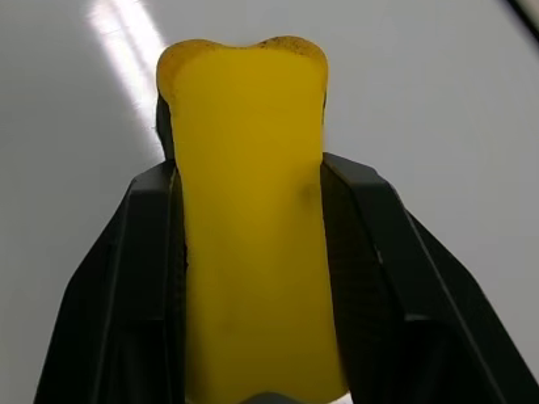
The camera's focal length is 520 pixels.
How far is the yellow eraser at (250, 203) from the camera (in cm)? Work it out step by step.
Actual span ≈ 6.1 cm
Endpoints: (241, 47), (262, 392)
Span in the image = √((262 - 241)² + (392 - 47)²) = 346 px
Depth = focal length · actual span / span in the image = 520 · 6.1 / 346 = 9.2 cm
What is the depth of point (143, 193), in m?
0.082
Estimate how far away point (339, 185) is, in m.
0.085
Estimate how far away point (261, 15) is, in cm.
13.1
